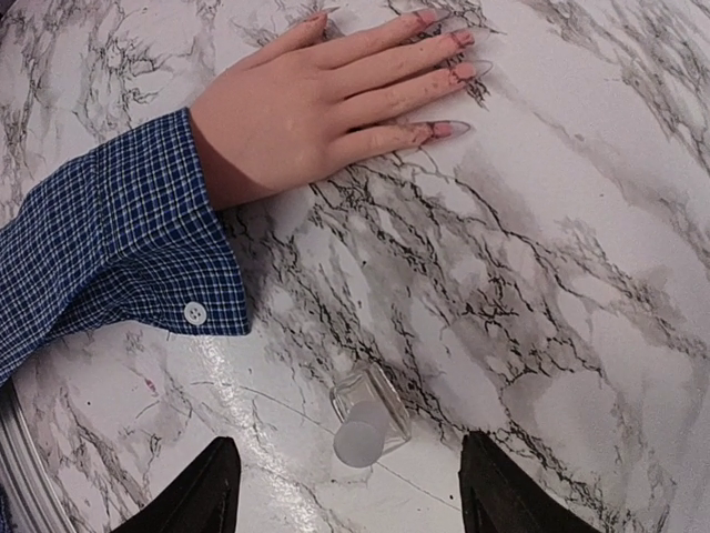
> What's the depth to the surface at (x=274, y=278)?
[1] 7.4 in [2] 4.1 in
1
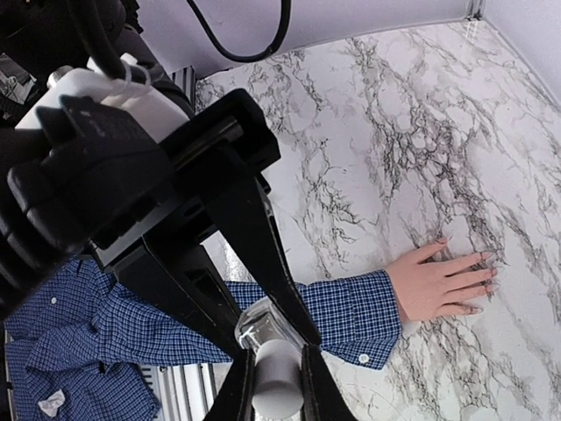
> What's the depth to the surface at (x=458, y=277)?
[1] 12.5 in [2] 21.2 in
1
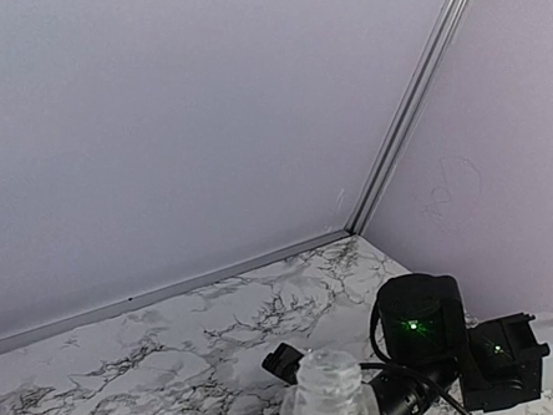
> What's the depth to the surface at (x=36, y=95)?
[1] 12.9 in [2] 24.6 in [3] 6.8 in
1
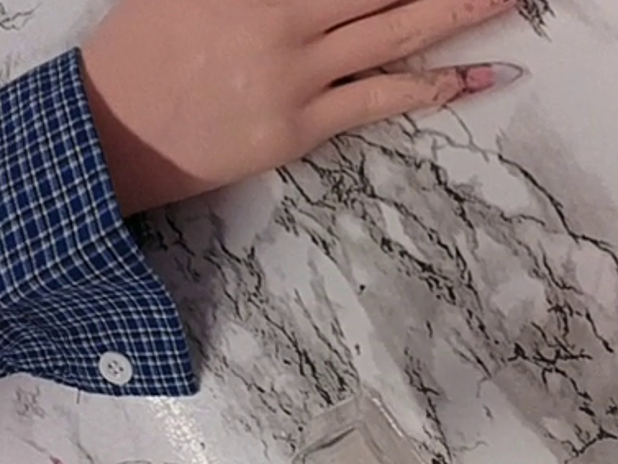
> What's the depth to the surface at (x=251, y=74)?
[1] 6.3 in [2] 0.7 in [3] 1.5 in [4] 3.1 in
1
